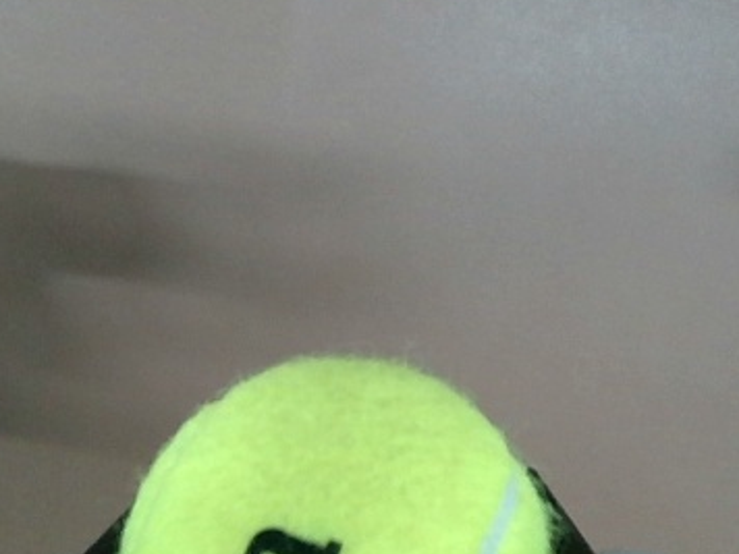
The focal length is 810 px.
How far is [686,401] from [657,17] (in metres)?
0.278

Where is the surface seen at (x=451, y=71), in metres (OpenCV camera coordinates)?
(0.057, -0.142, 0.544)

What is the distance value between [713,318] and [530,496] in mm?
506

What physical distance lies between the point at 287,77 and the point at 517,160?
0.171 m

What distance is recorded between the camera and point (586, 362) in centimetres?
58.7

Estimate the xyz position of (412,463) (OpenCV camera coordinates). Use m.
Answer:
(0.006, 0.025, 0.111)

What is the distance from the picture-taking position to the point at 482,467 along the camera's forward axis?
4.53 inches

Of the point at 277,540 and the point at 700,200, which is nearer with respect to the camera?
the point at 277,540

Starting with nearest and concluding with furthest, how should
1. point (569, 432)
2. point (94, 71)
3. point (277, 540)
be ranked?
point (277, 540) < point (94, 71) < point (569, 432)

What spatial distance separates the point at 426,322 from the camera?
589 millimetres

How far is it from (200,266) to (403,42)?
21.7 centimetres

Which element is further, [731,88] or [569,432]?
[569,432]

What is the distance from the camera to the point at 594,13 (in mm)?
527

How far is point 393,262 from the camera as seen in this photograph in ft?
1.902

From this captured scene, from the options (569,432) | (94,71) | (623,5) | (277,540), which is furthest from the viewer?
(569,432)

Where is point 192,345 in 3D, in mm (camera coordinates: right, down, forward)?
(-130, 49, 606)

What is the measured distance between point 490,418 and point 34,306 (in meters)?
0.348

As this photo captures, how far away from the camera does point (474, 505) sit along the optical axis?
0.361ft

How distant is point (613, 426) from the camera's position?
23.54 inches

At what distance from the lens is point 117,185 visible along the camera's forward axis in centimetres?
58.1

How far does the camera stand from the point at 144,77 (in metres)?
0.560

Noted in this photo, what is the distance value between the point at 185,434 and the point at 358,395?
1.05 inches

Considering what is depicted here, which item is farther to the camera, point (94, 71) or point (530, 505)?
point (94, 71)
